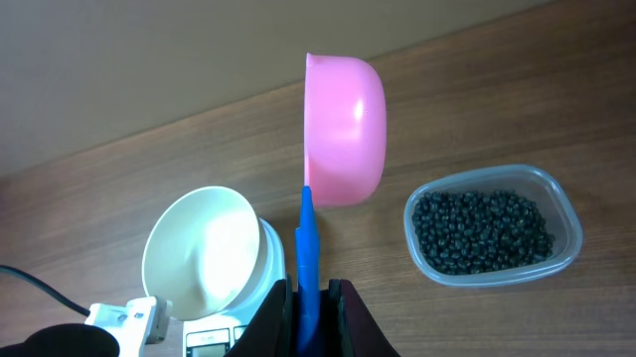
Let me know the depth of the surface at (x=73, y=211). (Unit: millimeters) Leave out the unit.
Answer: 654
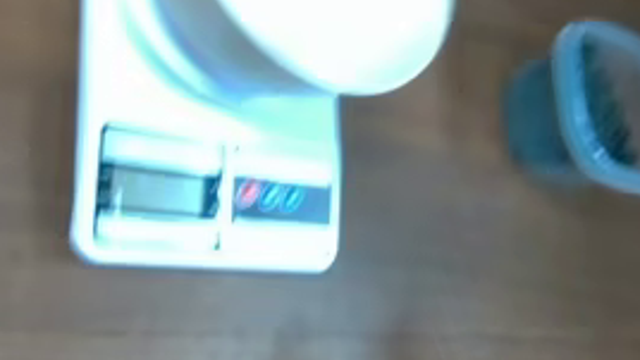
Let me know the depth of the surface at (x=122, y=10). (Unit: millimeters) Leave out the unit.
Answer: 357
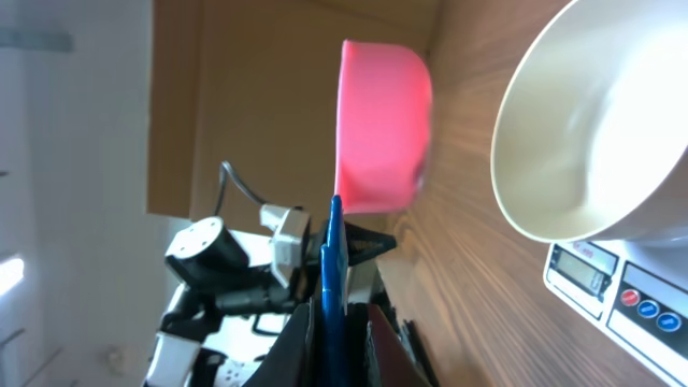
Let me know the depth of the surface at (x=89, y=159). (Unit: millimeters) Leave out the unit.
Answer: 2518
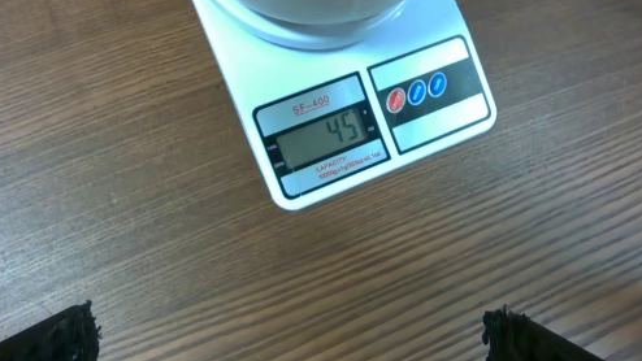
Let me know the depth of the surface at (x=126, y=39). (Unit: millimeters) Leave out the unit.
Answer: 248
